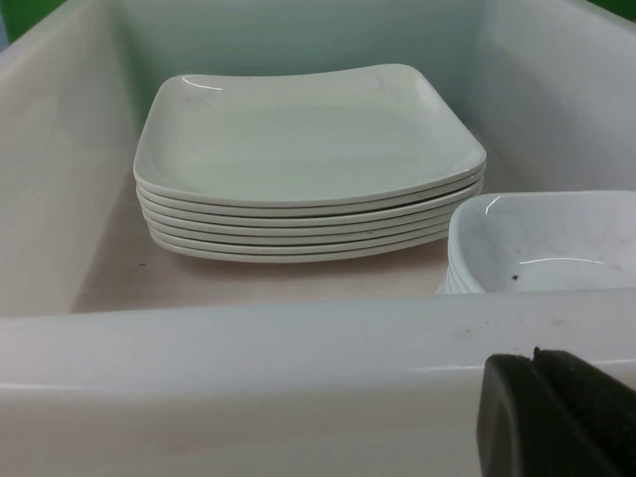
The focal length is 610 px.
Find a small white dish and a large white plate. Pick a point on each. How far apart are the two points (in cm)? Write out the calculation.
Small white dish: at (570, 239), depth ≈ 30.2 cm
Large white plate: at (351, 136), depth ≈ 47.8 cm
Offset across the image ≈ 12.4 cm
Depth offset = 47.8 - 30.2 = 17.6 cm
Straight-line distance = sqrt(offset across the image^2 + depth offset^2) = sqrt(12.4^2 + 17.6^2) = 21.5 cm
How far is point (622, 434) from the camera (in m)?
0.09
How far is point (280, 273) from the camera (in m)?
0.40
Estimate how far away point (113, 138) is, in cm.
50.3
